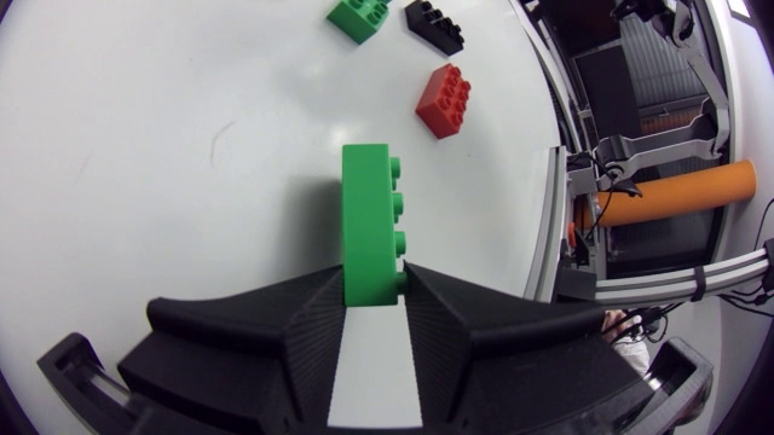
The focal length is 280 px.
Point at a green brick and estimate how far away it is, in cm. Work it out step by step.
Pixel: (371, 204)
Opposite edges: (371, 144), (375, 304)
Size in the image = sqrt((375 - 371)**2 + (304 - 144)**2) = 160 px
True size ~ 6.7 cm
Distance = focal length * true size / size in the image = 280 * 6.7 / 160 = 11.7 cm
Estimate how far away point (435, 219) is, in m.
0.191
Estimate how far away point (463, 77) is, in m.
0.265
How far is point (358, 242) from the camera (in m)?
0.105
